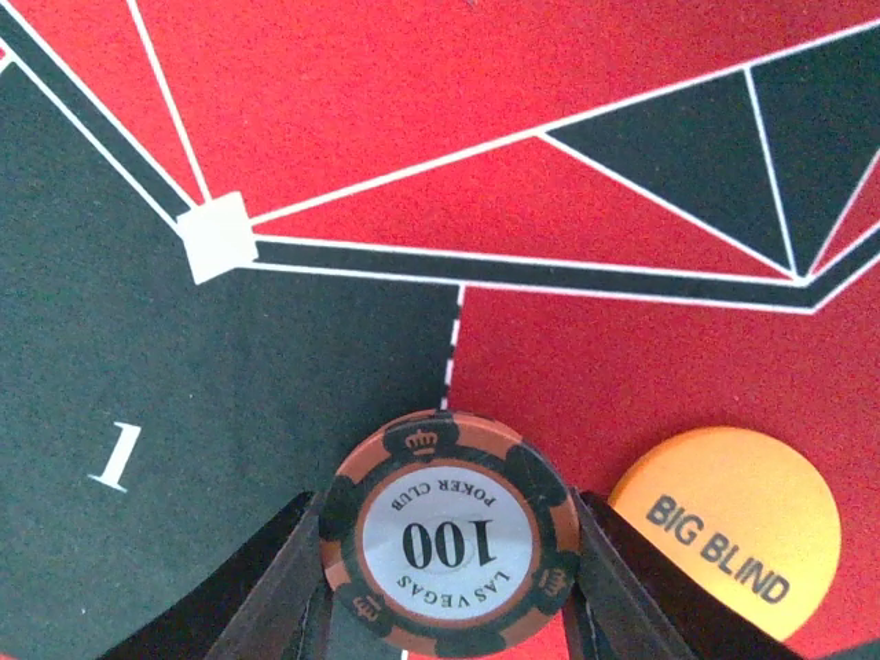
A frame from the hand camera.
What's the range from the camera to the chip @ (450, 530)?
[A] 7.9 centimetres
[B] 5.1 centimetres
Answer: A
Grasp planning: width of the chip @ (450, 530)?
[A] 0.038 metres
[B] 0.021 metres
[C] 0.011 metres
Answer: A
